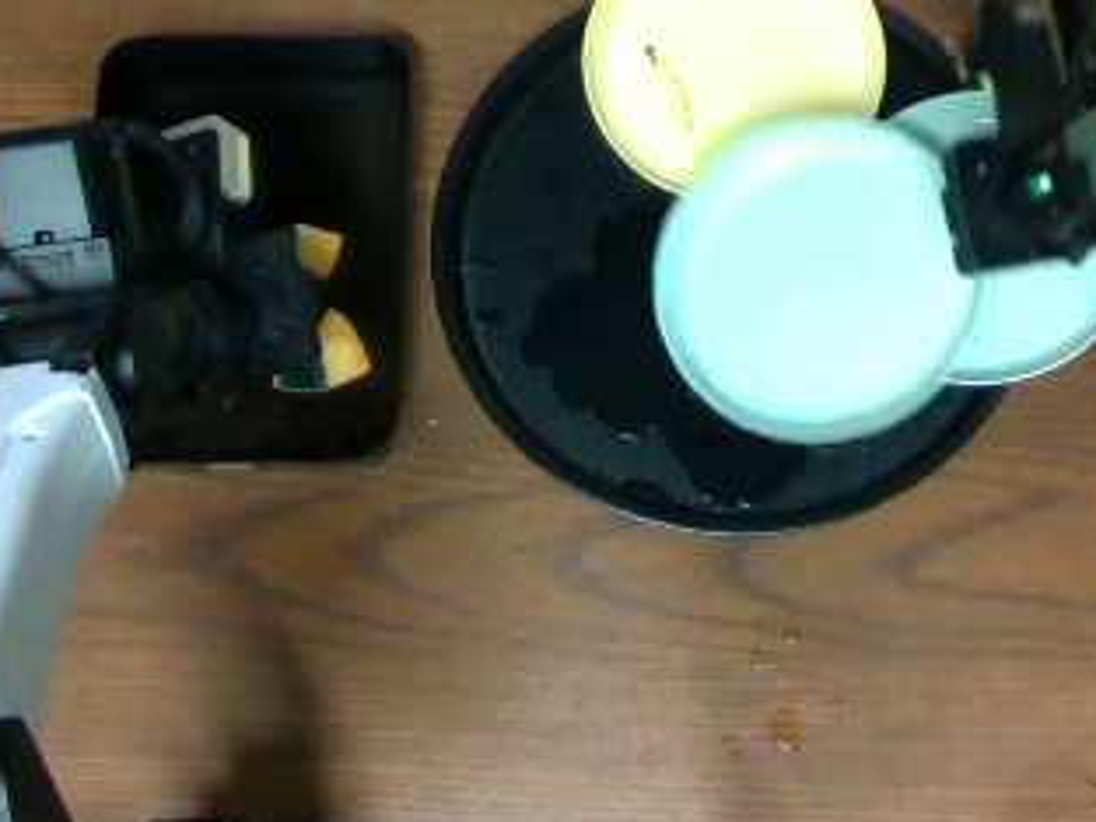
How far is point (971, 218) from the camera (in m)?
0.771
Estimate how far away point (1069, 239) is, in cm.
75.2
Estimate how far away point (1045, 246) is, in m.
0.773
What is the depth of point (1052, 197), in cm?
73.7
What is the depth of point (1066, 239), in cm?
75.4
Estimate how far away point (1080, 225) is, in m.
0.733
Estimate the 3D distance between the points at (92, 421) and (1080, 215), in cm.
43.2
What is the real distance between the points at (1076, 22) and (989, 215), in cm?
11.3
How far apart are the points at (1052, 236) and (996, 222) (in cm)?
2.9
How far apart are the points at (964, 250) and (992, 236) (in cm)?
1.5
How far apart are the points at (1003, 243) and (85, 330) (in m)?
0.423
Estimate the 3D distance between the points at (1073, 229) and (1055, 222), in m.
0.009
